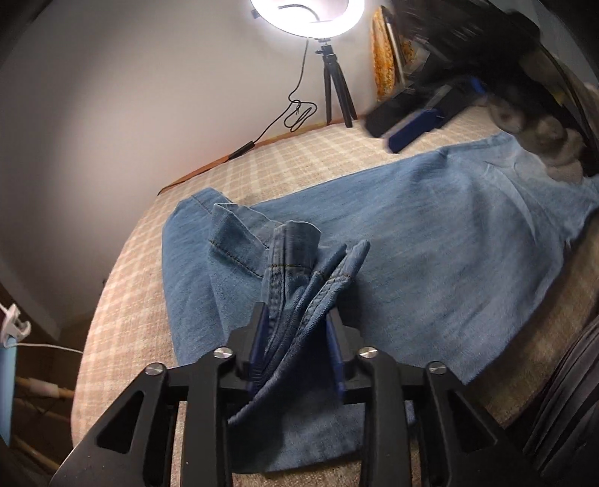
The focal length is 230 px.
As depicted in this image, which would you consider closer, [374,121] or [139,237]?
[374,121]

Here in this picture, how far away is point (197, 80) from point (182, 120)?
107 millimetres

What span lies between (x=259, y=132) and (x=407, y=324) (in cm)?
54.3

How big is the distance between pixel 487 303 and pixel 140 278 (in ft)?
1.107

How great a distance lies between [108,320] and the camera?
187 millimetres

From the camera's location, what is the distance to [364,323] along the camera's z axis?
13.2cm

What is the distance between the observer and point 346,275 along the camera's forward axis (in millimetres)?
138

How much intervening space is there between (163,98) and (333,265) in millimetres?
560

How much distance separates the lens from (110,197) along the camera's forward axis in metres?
0.500

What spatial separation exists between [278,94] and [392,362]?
1.871 ft

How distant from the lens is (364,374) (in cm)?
6.8

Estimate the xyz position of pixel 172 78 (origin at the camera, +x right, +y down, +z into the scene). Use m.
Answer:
(-0.292, -0.388, 0.380)

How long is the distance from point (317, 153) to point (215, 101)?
0.298m

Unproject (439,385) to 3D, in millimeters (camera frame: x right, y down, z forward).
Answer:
(46, 45, 55)

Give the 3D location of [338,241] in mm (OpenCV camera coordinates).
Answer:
(32, -2, 193)

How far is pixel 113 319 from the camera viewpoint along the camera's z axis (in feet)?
0.611

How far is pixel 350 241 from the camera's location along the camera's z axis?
0.188 m

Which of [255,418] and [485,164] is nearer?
[255,418]

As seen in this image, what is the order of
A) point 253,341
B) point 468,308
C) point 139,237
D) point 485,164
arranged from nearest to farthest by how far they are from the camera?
point 253,341, point 468,308, point 485,164, point 139,237

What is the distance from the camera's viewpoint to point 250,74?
1.411 ft

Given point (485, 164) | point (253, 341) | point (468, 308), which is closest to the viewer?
point (253, 341)

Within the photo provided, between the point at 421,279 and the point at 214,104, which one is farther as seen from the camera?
the point at 214,104

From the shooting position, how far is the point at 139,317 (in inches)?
7.12
